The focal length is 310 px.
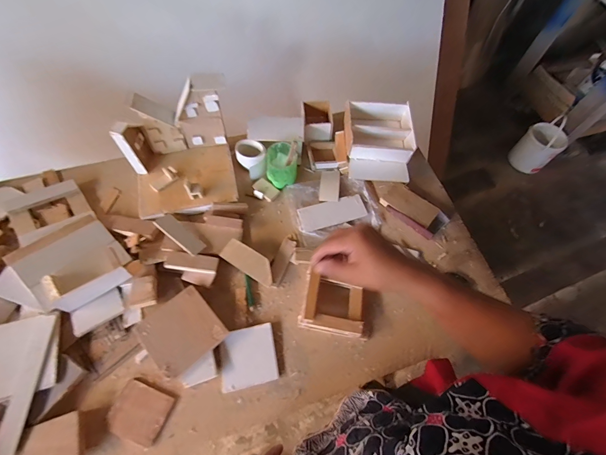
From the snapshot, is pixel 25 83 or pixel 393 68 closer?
pixel 25 83

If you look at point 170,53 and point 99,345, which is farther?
point 170,53

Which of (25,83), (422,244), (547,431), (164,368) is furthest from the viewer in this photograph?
(25,83)

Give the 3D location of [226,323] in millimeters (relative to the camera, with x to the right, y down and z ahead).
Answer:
(-121, 152, 494)

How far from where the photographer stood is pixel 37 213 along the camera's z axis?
56.0cm

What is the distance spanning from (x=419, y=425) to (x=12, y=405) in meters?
0.510

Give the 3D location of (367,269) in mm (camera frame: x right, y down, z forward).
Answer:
(80, 52, 381)

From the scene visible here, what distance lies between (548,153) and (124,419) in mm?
2633

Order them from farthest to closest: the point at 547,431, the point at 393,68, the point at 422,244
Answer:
the point at 393,68 → the point at 422,244 → the point at 547,431

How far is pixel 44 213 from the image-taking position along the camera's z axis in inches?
22.00

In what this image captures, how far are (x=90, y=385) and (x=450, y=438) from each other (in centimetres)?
47.2

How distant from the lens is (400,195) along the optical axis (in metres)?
0.627

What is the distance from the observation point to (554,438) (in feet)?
0.744

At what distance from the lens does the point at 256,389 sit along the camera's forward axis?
0.457 metres

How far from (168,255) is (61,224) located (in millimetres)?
201

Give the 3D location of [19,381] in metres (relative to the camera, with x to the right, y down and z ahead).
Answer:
(-0.389, 0.211, 0.430)

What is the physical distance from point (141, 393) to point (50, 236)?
30.0 cm

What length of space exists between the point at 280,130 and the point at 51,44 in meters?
0.768

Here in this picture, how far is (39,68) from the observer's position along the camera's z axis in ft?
2.872

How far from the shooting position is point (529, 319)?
1.181 feet

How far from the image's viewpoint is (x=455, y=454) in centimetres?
22.2

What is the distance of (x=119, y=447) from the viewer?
0.422m

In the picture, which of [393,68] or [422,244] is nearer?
[422,244]
